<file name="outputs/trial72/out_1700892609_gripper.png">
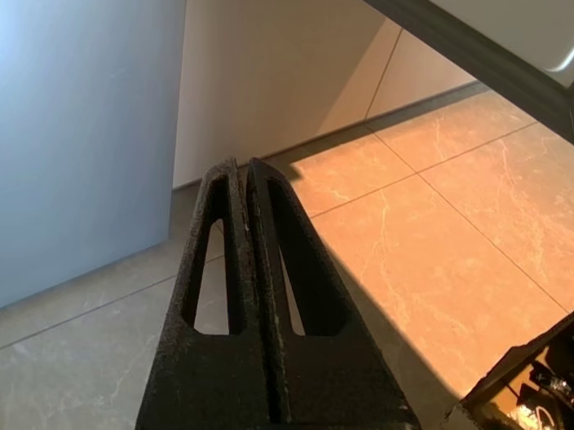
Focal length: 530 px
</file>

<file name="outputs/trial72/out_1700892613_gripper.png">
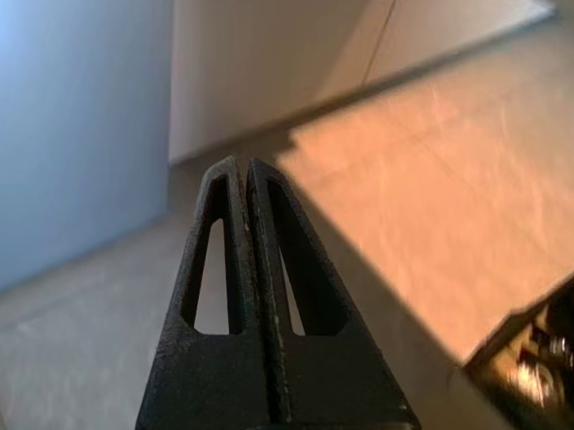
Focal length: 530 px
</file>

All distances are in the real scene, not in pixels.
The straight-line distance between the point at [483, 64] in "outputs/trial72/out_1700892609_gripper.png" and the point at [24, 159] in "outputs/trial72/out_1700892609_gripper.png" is 62 cm.
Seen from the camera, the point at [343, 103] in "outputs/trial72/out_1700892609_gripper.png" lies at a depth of 127 cm.
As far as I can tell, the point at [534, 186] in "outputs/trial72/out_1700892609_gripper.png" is 147 cm from the camera.
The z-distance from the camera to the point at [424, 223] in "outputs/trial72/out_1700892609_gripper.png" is 132 cm.
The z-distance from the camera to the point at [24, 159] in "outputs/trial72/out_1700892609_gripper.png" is 73 cm.
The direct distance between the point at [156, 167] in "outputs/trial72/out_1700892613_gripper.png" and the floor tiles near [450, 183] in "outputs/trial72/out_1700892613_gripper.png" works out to 73 cm.
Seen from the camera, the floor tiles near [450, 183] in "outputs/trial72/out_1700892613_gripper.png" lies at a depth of 134 cm.
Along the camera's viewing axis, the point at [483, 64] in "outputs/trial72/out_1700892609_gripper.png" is 39 cm out.
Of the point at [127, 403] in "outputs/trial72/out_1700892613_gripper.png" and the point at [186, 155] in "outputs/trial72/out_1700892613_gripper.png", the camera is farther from the point at [186, 155] in "outputs/trial72/out_1700892613_gripper.png".
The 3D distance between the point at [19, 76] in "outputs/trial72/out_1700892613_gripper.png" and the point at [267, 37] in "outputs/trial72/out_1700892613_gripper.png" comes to 50 cm.
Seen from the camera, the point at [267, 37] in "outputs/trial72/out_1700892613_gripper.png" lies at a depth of 100 cm.
